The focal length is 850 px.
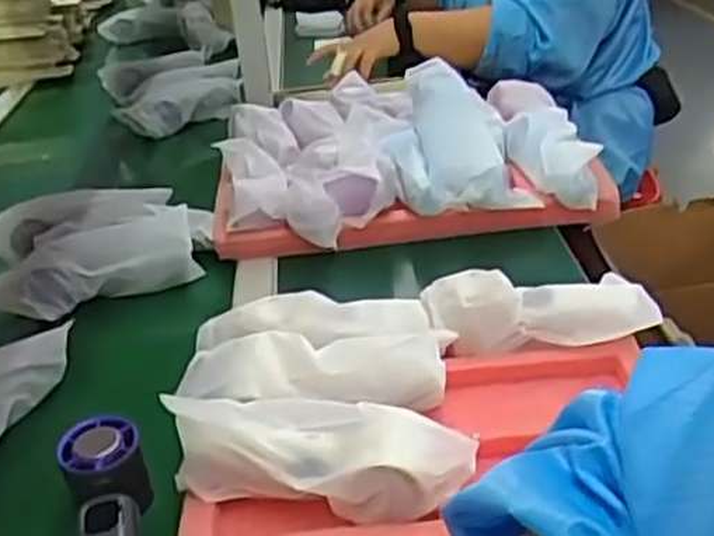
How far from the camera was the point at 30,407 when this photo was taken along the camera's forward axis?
0.704 meters

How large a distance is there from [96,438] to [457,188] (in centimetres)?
47.2

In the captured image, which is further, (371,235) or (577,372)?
(371,235)

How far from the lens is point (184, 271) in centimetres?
87.4

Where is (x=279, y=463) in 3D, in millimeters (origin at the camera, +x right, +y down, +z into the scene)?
(-48, 121, 531)

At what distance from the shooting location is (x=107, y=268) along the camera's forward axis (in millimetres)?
837

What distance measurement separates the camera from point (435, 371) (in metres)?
0.589

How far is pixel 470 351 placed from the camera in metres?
0.655

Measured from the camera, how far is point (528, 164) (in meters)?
0.988

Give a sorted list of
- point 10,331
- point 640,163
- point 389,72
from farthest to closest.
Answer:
point 640,163 > point 389,72 > point 10,331

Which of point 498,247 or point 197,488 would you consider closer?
point 197,488

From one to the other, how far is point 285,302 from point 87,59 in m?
1.329

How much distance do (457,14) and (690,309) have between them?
2.379 feet

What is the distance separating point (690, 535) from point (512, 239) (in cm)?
61.4

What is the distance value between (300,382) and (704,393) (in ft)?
0.973

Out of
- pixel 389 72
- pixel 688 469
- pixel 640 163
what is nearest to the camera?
pixel 688 469

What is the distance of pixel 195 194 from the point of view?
138.0cm

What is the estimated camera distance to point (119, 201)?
93.5 centimetres

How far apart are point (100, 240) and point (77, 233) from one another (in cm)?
4.2

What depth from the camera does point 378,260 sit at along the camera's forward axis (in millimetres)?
898

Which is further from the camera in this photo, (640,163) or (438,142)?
(640,163)

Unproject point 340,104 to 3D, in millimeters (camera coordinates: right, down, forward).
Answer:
(-21, -210, 1096)

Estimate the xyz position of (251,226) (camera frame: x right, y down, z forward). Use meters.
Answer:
(-0.107, -0.042, 0.872)
